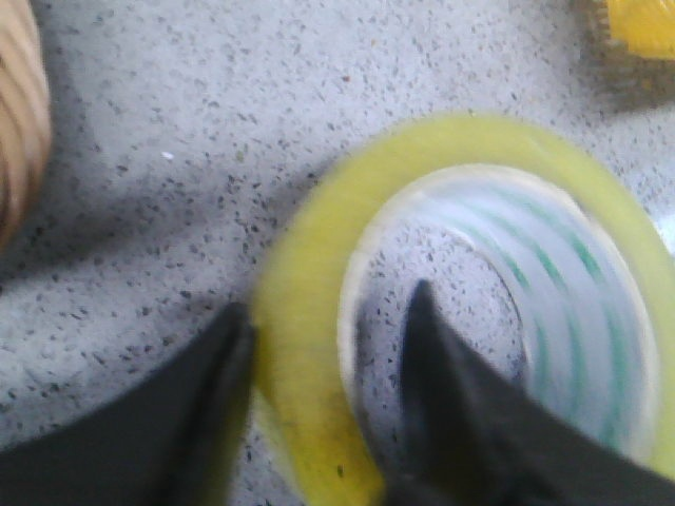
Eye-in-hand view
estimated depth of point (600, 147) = 0.201 meters
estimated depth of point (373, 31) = 0.183 meters
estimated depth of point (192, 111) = 0.158 meters
